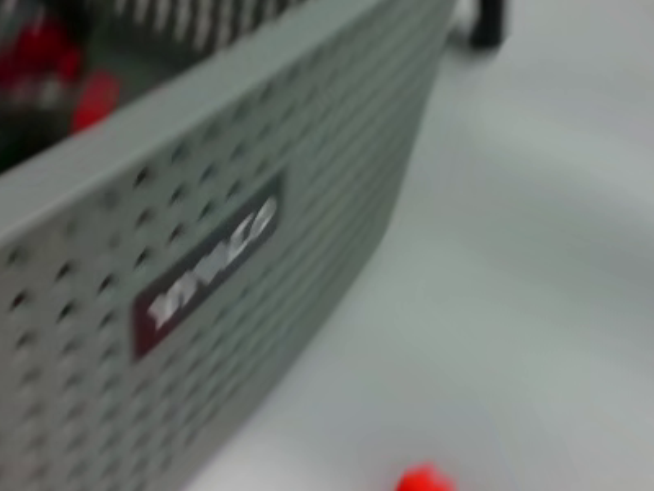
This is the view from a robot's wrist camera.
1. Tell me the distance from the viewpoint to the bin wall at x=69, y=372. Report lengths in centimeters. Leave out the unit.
19.5
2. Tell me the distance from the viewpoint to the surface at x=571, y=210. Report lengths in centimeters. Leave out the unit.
44.8
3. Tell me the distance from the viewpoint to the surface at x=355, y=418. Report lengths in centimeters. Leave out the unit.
33.5
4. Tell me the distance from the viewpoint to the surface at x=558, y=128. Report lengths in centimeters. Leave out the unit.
49.9
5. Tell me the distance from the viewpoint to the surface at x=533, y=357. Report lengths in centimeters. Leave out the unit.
37.1
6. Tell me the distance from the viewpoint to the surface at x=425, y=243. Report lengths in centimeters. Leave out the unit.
41.2
